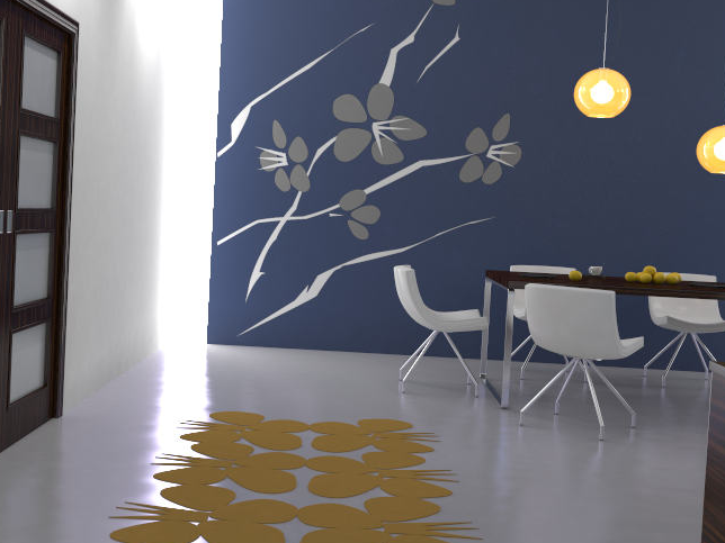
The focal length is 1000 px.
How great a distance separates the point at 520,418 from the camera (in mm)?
5665

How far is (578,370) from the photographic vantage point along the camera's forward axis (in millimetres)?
7895

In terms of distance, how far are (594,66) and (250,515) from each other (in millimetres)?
5505

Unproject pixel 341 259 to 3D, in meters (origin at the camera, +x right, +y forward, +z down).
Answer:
(-0.17, 8.14, -0.10)

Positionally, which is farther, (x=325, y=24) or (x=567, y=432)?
(x=325, y=24)

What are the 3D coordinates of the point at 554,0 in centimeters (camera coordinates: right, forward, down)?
(154, 801, -218)

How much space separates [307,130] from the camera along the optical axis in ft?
26.5

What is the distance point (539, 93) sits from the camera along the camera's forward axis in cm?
806

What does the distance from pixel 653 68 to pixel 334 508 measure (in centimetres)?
546

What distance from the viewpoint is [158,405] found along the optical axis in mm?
5630

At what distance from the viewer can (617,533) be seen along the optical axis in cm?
380

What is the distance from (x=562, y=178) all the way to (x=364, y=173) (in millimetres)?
1597

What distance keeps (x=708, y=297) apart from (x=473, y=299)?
2.40 meters

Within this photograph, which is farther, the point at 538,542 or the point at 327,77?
the point at 327,77

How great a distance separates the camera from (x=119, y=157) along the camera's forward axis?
242 inches

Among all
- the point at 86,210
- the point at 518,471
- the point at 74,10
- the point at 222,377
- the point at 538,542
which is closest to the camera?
the point at 538,542

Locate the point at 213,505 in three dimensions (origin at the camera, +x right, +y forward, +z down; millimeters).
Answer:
(-571, 3824, 895)

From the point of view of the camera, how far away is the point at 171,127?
7.73 m

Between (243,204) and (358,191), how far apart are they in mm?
943

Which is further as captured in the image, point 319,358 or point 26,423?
point 319,358

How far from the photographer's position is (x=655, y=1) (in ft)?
26.3

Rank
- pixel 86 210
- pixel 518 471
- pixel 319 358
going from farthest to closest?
pixel 319 358 → pixel 86 210 → pixel 518 471

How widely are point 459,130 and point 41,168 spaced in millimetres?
4098
